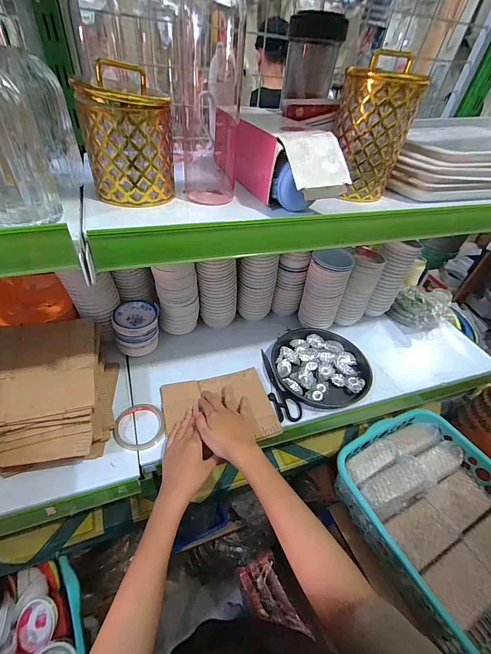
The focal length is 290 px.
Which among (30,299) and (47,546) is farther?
(30,299)

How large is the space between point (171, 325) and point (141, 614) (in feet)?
1.631

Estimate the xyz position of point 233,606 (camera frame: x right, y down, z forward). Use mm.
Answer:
(-53, 1145, 1101)

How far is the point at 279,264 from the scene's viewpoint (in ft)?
2.286

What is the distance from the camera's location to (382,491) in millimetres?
582

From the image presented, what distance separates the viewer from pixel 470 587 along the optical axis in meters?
0.501

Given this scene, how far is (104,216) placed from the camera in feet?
1.113

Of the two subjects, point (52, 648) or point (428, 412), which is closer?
point (52, 648)

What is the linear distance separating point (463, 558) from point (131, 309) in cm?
81.1

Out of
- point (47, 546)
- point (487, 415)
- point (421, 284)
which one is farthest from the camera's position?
point (421, 284)

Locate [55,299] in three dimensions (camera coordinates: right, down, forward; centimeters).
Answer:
(-44.6, -6.0, 66.9)

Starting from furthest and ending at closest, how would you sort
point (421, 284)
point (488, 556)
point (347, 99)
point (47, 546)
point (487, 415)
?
point (421, 284)
point (487, 415)
point (488, 556)
point (47, 546)
point (347, 99)

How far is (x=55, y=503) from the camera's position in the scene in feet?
1.377

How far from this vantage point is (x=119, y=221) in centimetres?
33.7

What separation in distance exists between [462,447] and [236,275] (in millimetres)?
650

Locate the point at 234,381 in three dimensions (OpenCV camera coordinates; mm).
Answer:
(-27, 120, 612)

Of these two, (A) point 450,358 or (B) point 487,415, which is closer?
(B) point 487,415

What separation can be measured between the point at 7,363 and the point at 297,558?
1.748ft

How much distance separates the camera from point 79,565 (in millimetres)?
691

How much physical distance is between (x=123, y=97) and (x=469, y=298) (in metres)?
2.641

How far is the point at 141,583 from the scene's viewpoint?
1.113ft

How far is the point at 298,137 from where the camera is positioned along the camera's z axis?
0.366 metres

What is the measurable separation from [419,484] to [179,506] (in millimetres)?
497
